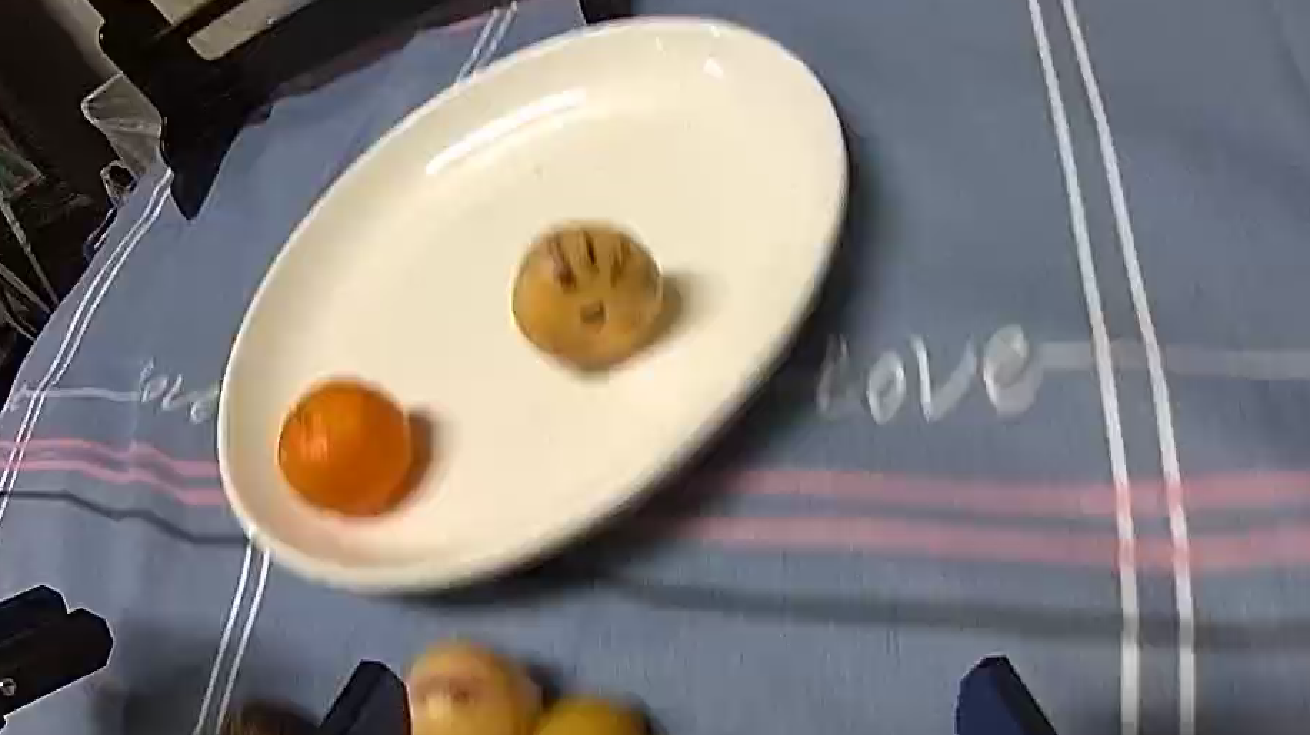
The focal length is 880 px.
(1) If a robot used the tan streaked fruit located at x=587, y=298's position as its estimate of where the orange located at x=347, y=448 is, which way would that estimate be off in the image, left or right?
Solution: right
(2) If this image loads line by line from the top down, which of the orange located at x=347, y=448 or the tan streaked fruit located at x=587, y=298 appears on screen first?
Solution: the tan streaked fruit
(3) In a swap of the orange located at x=347, y=448 and the tan streaked fruit located at x=587, y=298, is the orange located at x=347, y=448's trip across the image toward the right or left?
Solution: right
